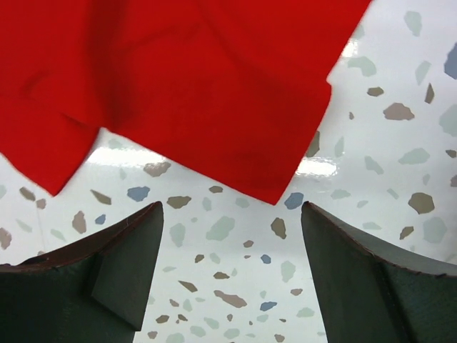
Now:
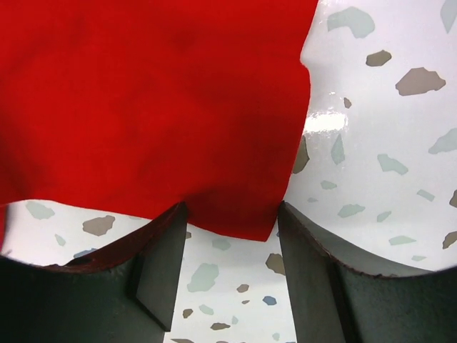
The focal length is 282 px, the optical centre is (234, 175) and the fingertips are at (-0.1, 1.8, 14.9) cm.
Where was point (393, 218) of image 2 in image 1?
[368, 206]
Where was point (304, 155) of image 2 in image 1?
[316, 146]
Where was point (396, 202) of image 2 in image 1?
[372, 195]
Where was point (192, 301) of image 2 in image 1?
[206, 248]
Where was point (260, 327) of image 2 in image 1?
[253, 282]
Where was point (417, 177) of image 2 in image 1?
[389, 179]
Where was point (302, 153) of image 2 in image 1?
[315, 144]
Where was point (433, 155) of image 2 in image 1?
[401, 164]
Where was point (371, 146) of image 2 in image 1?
[362, 149]
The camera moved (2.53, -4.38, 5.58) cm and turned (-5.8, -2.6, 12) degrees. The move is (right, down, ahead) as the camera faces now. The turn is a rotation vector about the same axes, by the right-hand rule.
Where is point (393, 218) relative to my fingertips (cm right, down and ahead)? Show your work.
Same point in image 1: (368, 206)
Lens distortion: small
Without the rotation = (368, 206) rotated by (5.8, 2.6, -12) degrees = (384, 147)
Parallax in y = 147 − 218 = -71 px
Pixels from centre = 147 − 175 = -28 px
Depth = (focal length × move down − pixels from centre × move ahead) ÷ parallax = (282 × (-4.38) − (-28) × 5.58) ÷ (-71) = (-1235.16 − (-156.24)) ÷ (-71) = -1078.92 ÷ (-71) = 15.2 cm
Right of the camera = (x − centre x) × depth ÷ focal length = (393 − 234) × 15.2 ÷ 282 = 8.6 cm
Down from the camera = (y − centre y) × depth ÷ focal length = (218 − 175) × 15.2 ÷ 282 = 2.3 cm
From the fingertips = (right, down, depth) − fingertips = (8.6, 2.3, 15.2) − (-0.1, 1.8, 14.9) = (8.7, 0.5, 0.3) cm
Between the fingers? no
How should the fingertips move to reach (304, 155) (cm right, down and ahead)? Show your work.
Same point in image 1: (316, 146)
Lens distortion: small
Without the rotation = (316, 146) rotated by (5.8, 2.6, -12) degrees = (321, 98)
Parallax in y = 98 − 155 = -57 px
Pixels from centre = 98 − 175 = -77 px
Depth = (focal length × move down − pixels from centre × move ahead) ÷ parallax = (282 × (-4.38) − (-77) × 5.58) ÷ (-57) = (-1235.16 − (-429.66)) ÷ (-57) = -805.5 ÷ (-57) = 14.1 cm
Right of the camera = (x − centre x) × depth ÷ focal length = (304 − 234) × 14.1 ÷ 282 = 3.5 cm
Down from the camera = (y − centre y) × depth ÷ focal length = (155 − 175) × 14.1 ÷ 282 = -1.0 cm
From the fingertips = (right, down, depth) − fingertips = (3.5, -1.0, 14.1) − (-0.1, 1.8, 14.9) = (3.6, -2.8, -0.8) cm
Between the fingers? no
